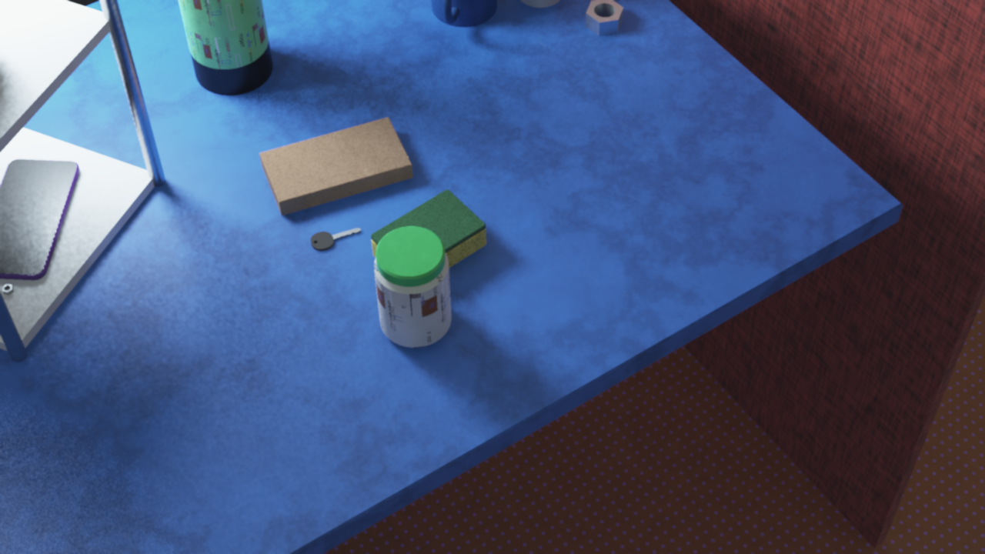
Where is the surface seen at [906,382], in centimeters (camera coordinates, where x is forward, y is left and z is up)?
(201.9, -56.9, -14.5)

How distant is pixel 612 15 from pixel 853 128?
0.374 m

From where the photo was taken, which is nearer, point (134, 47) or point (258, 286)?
point (258, 286)

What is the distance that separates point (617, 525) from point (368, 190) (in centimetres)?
98.4

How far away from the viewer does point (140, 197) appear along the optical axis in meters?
1.532

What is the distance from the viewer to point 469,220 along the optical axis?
147.5cm

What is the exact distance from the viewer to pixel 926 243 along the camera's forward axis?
6.044ft

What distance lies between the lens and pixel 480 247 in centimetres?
149.0

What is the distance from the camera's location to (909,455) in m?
2.096

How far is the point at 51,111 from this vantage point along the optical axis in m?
1.625

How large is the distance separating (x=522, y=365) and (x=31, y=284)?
495 mm

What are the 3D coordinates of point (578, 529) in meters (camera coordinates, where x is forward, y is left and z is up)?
(2.329, -0.136, -0.401)

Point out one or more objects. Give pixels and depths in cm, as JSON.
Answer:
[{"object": "nut", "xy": [602, 11], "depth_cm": 171.0}, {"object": "box", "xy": [335, 165], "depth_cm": 153.9}]

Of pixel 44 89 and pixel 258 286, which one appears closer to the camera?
pixel 44 89

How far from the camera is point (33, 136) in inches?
62.31

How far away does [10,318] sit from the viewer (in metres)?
1.367

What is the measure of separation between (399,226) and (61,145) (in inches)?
15.49
